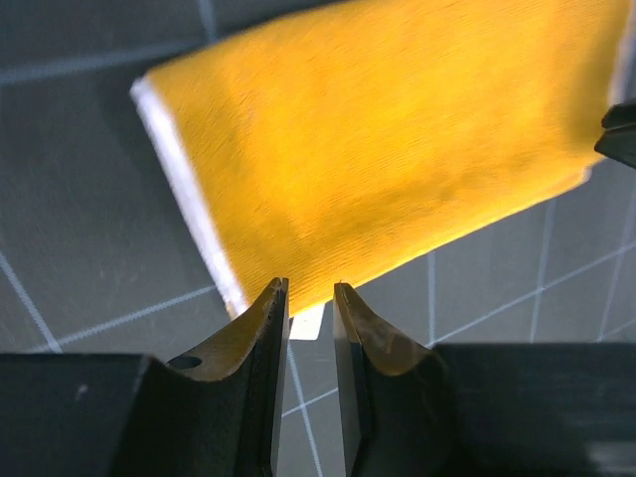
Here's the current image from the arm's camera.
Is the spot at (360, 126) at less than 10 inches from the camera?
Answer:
yes
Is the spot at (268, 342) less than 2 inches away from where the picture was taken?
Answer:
no
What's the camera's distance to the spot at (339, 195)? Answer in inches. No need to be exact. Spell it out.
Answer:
seven inches
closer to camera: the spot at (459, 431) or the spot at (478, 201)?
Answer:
the spot at (459, 431)
